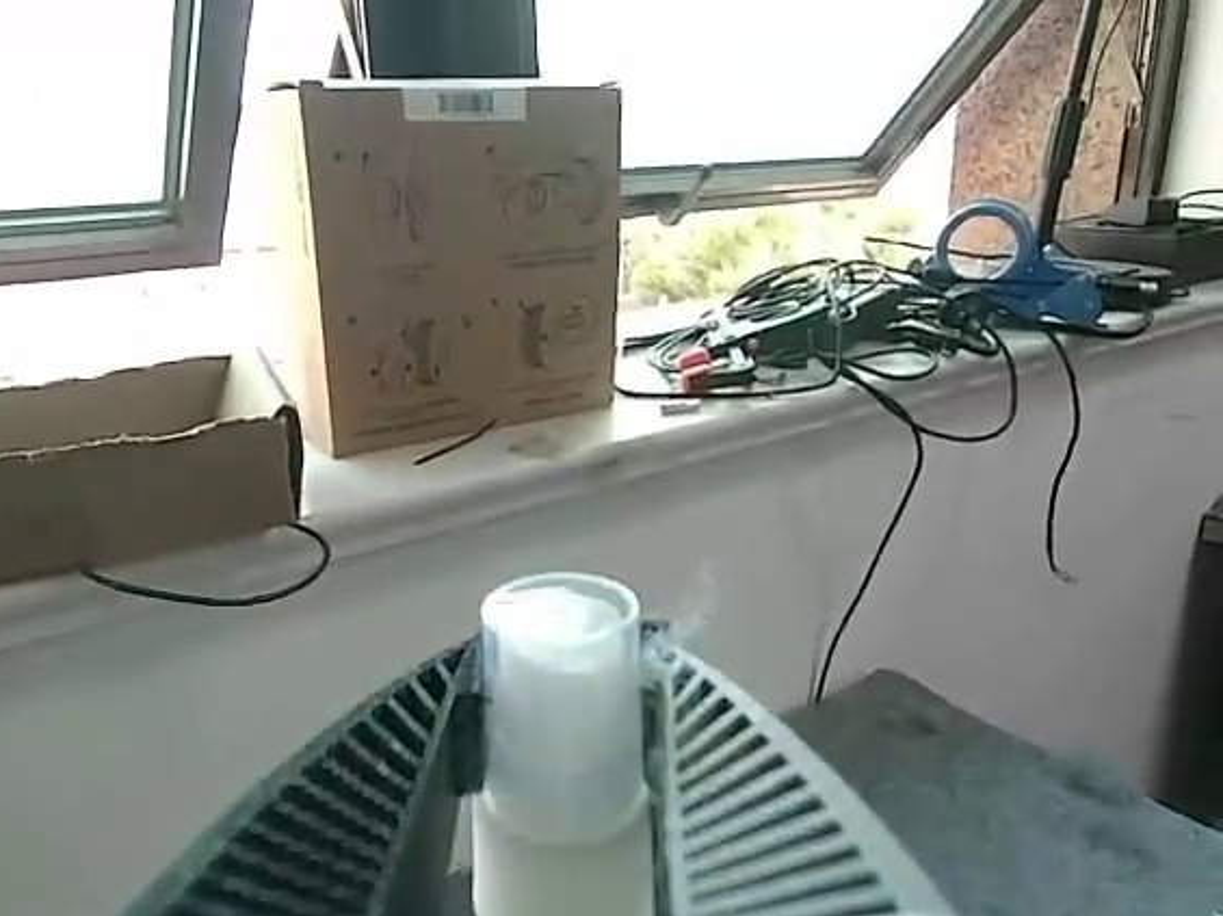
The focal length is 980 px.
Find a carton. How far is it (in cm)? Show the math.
Pixel: (444, 263)
Edges: (441, 88), (445, 437)
Apparent size = √((445 - 441)² + (437 - 88)²) = 349 px
Actual size ≈ 17.8 cm
Depth = focal length × actual size / apparent size = 980 × 17.8 / 349 = 50.0 cm
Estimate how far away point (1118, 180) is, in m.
1.140
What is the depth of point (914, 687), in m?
0.796
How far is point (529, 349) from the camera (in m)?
0.559
